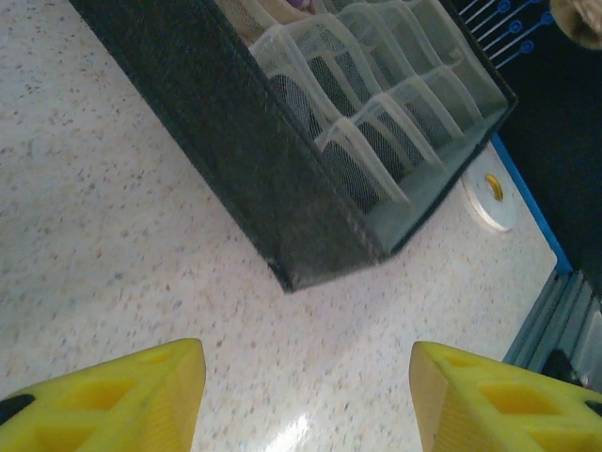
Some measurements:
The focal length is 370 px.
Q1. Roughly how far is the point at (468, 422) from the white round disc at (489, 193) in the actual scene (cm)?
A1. 50.5

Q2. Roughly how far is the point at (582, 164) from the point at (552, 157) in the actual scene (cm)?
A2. 4.1

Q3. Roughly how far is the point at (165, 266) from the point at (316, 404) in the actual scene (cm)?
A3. 14.3

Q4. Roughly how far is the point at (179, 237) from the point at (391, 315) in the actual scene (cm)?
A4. 19.8

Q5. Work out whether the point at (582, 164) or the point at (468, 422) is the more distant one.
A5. point at (582, 164)

